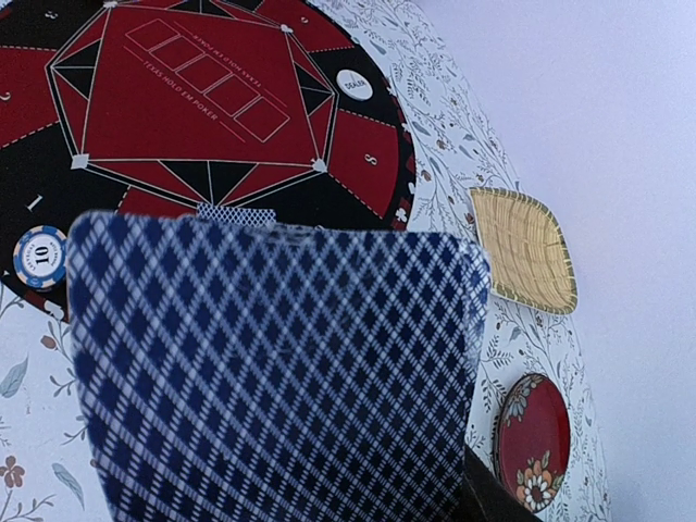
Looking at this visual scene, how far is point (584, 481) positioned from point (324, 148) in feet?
1.820

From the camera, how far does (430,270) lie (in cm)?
6.4

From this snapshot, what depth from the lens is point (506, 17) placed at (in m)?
0.504

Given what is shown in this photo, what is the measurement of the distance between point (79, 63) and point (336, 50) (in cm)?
29.6

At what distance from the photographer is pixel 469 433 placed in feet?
1.017

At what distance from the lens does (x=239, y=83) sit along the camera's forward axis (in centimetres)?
31.2

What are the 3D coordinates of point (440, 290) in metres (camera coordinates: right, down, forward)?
(0.016, 0.006, 0.065)

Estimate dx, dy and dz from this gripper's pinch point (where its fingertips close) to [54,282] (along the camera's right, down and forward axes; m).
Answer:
(-0.174, -0.039, 0.076)

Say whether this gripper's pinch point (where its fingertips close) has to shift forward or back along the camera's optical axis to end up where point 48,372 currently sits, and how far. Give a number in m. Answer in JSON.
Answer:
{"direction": "forward", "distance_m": 0.069}

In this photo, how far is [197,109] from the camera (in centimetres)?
27.8

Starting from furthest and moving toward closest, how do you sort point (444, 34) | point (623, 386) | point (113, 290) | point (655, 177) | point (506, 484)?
point (444, 34) → point (623, 386) → point (655, 177) → point (506, 484) → point (113, 290)

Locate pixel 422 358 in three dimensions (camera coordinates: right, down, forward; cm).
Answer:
(1.3, 1.8, 6.3)

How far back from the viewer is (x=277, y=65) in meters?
0.346

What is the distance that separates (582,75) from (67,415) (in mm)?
680

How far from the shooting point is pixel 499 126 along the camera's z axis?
0.557m

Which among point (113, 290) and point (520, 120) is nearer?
point (113, 290)

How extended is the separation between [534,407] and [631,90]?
0.438 metres

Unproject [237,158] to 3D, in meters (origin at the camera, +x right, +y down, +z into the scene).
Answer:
(-0.091, -0.081, 0.283)

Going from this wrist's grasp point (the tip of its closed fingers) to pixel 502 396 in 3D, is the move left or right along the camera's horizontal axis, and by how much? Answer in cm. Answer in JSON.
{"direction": "right", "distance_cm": 16.1}

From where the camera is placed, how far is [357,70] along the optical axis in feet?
1.363

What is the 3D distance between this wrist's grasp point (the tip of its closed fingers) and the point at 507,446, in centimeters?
31.0

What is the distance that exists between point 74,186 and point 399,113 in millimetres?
358

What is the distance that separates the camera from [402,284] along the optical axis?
0.062 m

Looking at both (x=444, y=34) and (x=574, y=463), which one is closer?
(x=574, y=463)

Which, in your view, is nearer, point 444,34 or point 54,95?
point 54,95

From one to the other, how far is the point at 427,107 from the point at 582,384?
460 mm

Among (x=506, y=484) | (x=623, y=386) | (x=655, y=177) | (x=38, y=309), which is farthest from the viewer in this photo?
(x=623, y=386)
